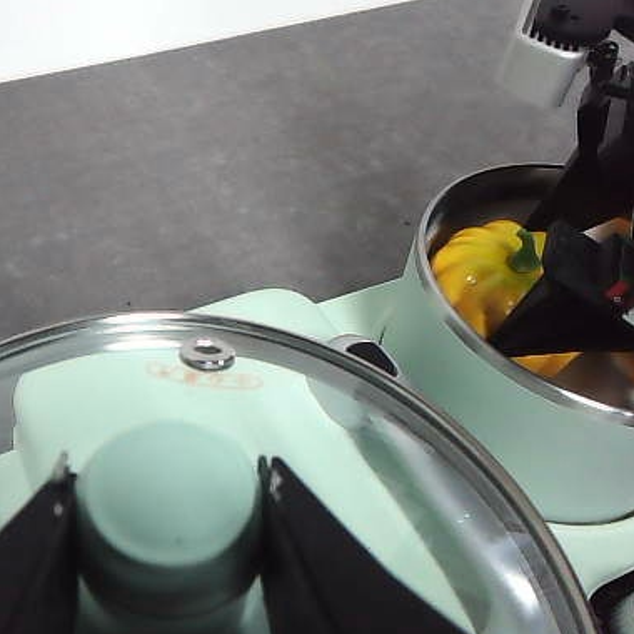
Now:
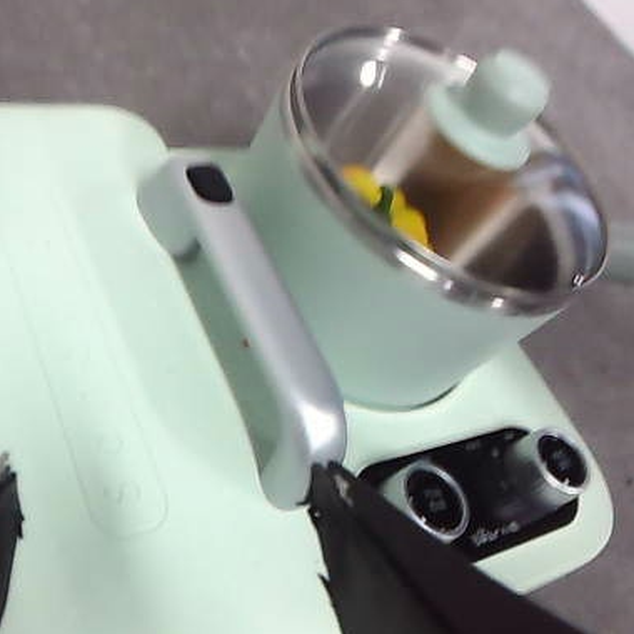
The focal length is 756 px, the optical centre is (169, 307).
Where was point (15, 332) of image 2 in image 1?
hidden
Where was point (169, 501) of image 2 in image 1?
out of view
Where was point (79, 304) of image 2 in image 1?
hidden
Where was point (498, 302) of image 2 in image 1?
out of view
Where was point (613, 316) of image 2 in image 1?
out of view
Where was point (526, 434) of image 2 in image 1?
out of view
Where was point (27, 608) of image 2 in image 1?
out of view
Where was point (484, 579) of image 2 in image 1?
on the gripper
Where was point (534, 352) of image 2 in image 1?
out of view
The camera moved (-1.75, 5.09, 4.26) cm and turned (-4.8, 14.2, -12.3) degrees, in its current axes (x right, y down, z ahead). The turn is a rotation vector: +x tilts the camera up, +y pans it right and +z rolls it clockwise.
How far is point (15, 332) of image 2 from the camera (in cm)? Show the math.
In image 1: hidden, so can't triangulate
Depth by eye ≈ 26.7 cm
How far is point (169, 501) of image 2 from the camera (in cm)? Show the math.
In image 1: out of view, so can't triangulate
Depth by eye ≈ 25.0 cm
